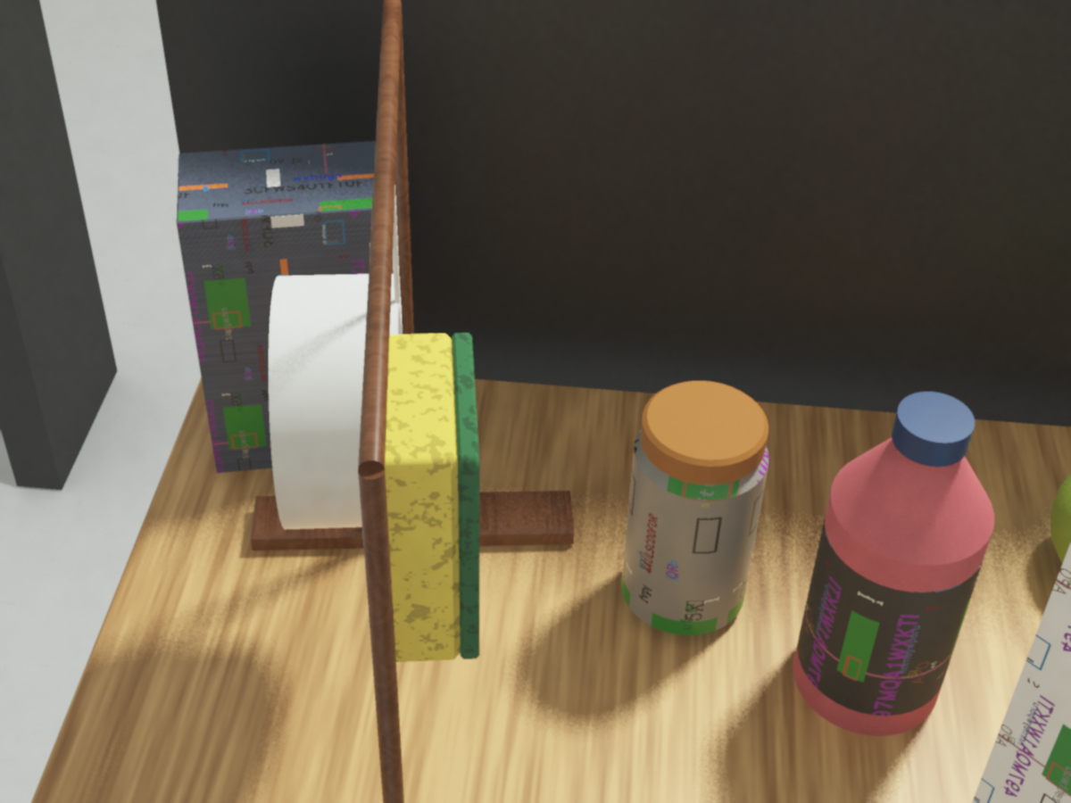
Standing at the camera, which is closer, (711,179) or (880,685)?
(880,685)

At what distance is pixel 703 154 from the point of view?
0.781 meters

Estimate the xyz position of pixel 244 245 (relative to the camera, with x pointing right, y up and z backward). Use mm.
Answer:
(-135, 72, -699)

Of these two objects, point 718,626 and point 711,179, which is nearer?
point 718,626

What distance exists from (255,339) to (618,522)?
20.5 cm

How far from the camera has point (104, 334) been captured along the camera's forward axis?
2.012 m

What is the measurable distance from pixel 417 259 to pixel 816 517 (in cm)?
26.1

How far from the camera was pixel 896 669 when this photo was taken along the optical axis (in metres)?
0.645

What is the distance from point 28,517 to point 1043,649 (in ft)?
5.516

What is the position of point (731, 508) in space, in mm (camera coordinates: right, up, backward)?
(85, -46, -656)

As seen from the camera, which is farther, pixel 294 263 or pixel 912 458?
pixel 294 263

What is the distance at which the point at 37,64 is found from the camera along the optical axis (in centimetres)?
171.5

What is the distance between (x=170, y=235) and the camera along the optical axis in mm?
2322

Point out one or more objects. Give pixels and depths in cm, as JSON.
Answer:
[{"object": "jar", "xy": [693, 507], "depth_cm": 65.3}]

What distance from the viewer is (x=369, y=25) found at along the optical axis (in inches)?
29.51

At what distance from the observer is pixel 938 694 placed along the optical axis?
684 mm

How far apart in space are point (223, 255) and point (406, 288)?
3.90 inches

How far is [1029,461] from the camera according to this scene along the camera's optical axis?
2.669 ft
